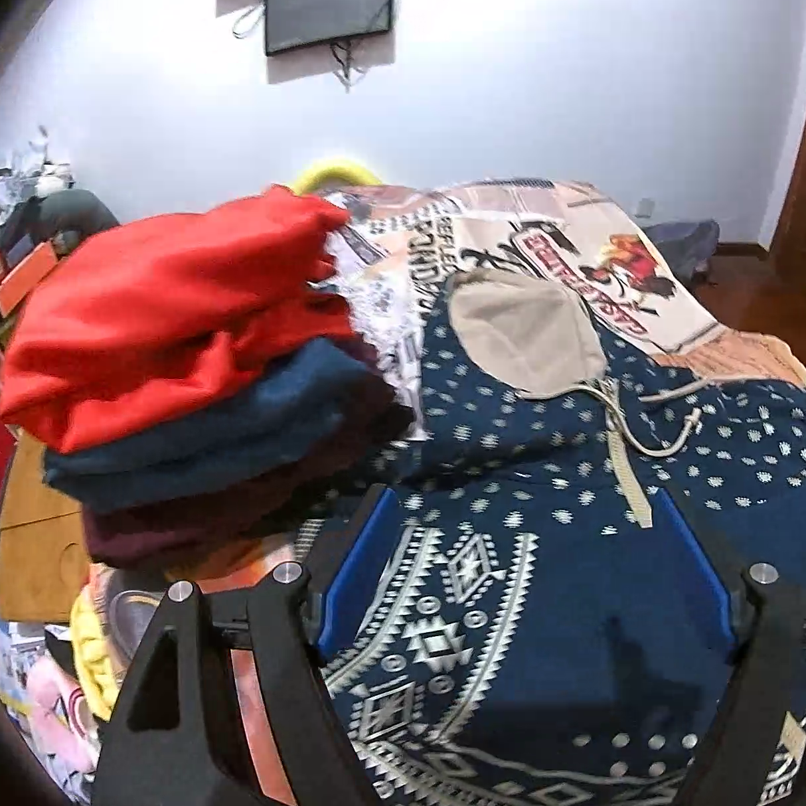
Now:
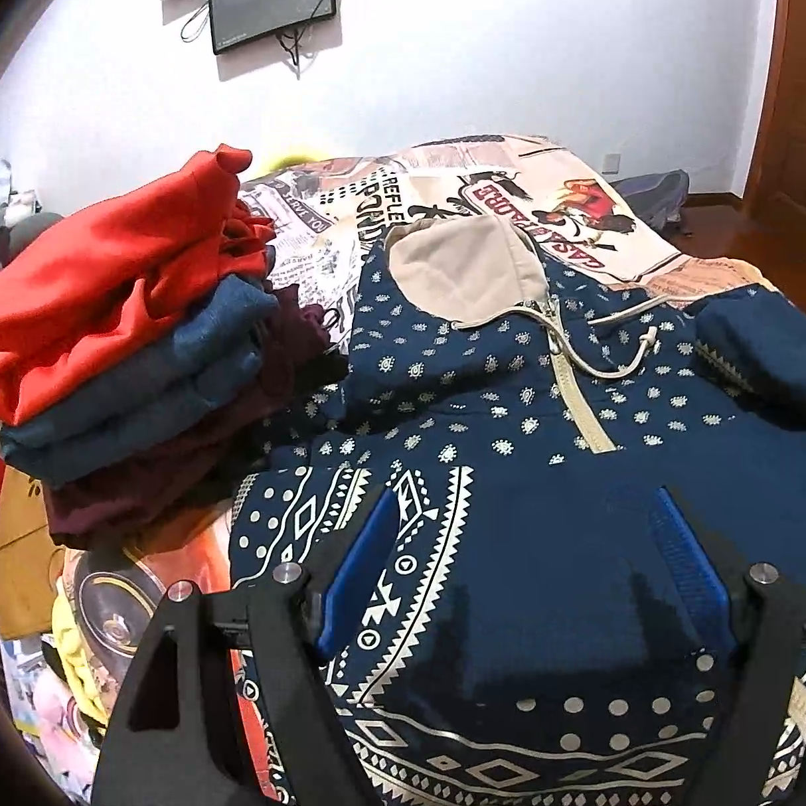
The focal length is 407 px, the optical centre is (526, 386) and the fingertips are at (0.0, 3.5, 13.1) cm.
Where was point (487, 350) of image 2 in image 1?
[554, 426]
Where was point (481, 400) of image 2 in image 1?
[544, 470]
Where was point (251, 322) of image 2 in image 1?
[338, 387]
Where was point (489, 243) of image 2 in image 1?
[557, 317]
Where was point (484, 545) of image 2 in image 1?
[546, 603]
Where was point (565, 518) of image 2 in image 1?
[616, 583]
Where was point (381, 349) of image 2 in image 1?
[456, 416]
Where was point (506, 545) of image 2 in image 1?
[566, 604]
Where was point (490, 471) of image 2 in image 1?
[552, 538]
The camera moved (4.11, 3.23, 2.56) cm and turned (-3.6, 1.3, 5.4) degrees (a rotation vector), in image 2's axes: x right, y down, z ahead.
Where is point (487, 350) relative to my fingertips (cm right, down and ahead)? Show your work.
In image 1: (554, 426)
Lens distortion: small
Without the rotation = (554, 426) rotated by (3.6, -1.3, -5.4) degrees = (547, 398)
Disparity in x = 547 - 487 = 60 px
Pixels from centre = 547 - 526 = 21 px
Depth = (focal length × move right - pixels from centre × move ahead) / disparity = (407 × 4.11 - 21 × 2.56) / 60 = (1672.77 - 53.76) / 60 = 1619.01 / 60 = 27.0 cm
Right of the camera = (x - centre x) × depth / focal length = (487 - 526) × 27.0 / 407 = -2.6 cm
Down from the camera = (y - centre y) × depth / focal length = (350 - 386) × 27.0 / 407 = -2.4 cm
From the fingertips = (right, down, depth) - fingertips = (-2.6, -2.4, 27.0) - (0.0, 3.5, 13.1) = (-2.6, -5.9, 13.9) cm
Between the fingers? no
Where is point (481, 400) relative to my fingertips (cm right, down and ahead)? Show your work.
In image 1: (544, 470)
Lens distortion: small
Without the rotation = (544, 470) rotated by (3.6, -1.3, -5.4) degrees = (541, 442)
Disparity in x = 541 - 481 = 60 px
Pixels from centre = 541 - 526 = 15 px
Depth = (focal length × move right - pixels from centre × move ahead) / disparity = (407 × 4.11 - 15 × 2.56) / 60 = (1672.77 - 38.4) / 60 = 1634.37 / 60 = 27.2 cm
Right of the camera = (x - centre x) × depth / focal length = (481 - 526) × 27.2 / 407 = -3.0 cm
Down from the camera = (y - centre y) × depth / focal length = (400 - 386) × 27.2 / 407 = 0.9 cm
From the fingertips = (right, down, depth) - fingertips = (-3.0, 0.9, 27.2) - (0.0, 3.5, 13.1) = (-3.0, -2.6, 14.1) cm
Between the fingers? no
